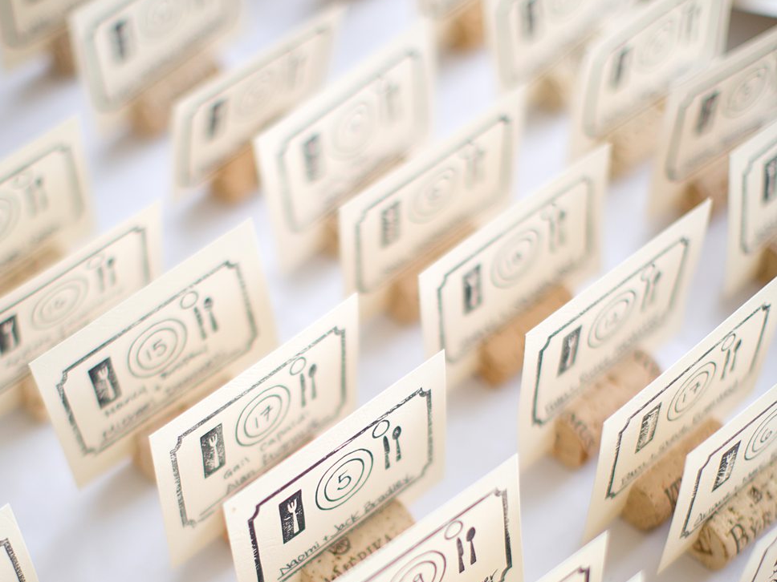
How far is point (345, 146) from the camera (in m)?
0.751
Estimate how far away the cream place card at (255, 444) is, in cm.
66.2
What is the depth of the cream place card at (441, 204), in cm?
73.1
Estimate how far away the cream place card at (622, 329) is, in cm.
68.3
